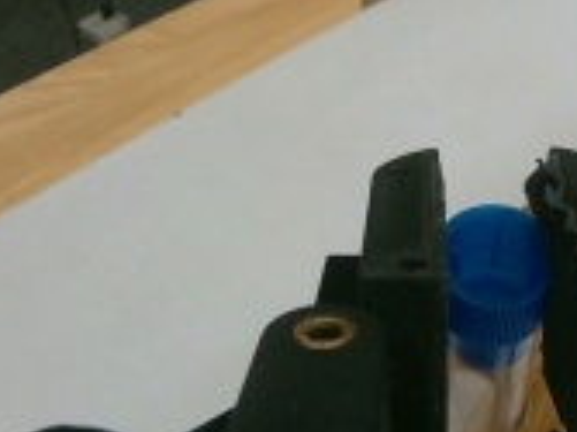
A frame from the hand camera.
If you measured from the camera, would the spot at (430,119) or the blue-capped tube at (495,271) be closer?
blue-capped tube at (495,271)
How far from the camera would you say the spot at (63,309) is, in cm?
25.8
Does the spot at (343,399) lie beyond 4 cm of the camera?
Yes
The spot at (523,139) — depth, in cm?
28.6
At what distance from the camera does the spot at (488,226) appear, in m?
0.088
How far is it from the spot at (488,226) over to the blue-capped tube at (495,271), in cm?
0.6
